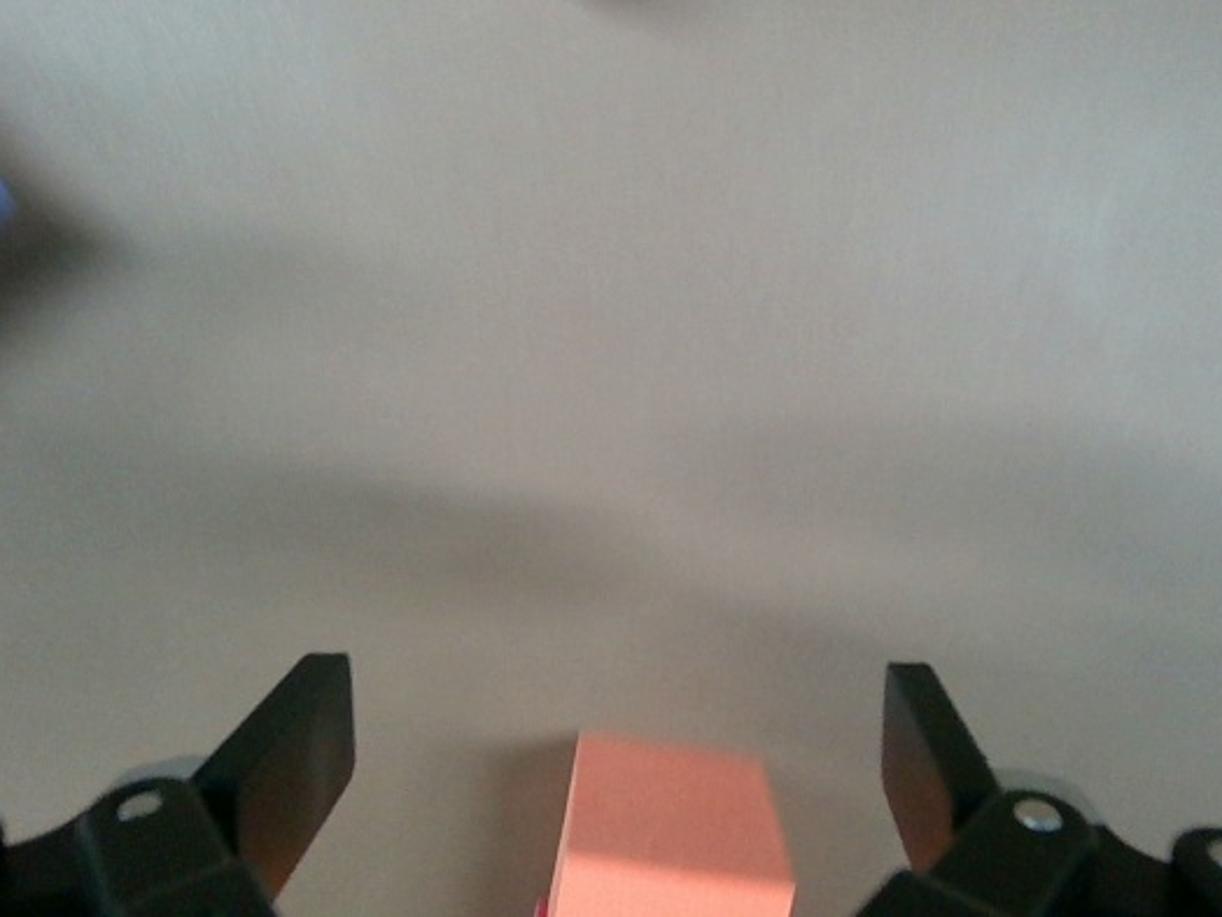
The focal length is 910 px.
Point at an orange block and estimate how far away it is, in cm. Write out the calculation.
Pixel: (672, 834)
Endpoints: (565, 824), (777, 824)
Span in the image = 777 - 565 = 212 px
Actual span ≈ 6.0 cm
Depth = focal length · actual span / span in the image = 910 · 6.0 / 212 = 25.8 cm
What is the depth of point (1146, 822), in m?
0.298
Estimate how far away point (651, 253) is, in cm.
26.4
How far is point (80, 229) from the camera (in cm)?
25.5
